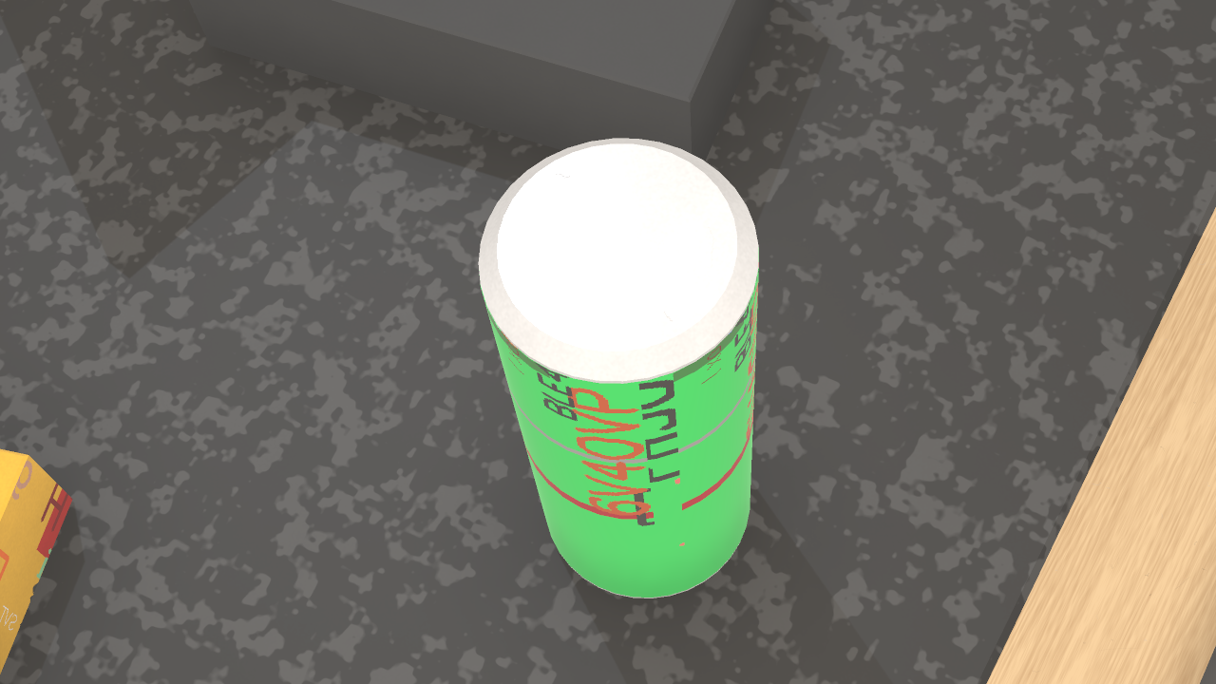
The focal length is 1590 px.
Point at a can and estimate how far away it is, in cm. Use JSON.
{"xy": [630, 356], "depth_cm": 28.6}
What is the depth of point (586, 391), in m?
0.293
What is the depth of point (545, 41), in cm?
43.1
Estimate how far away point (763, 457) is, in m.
0.419
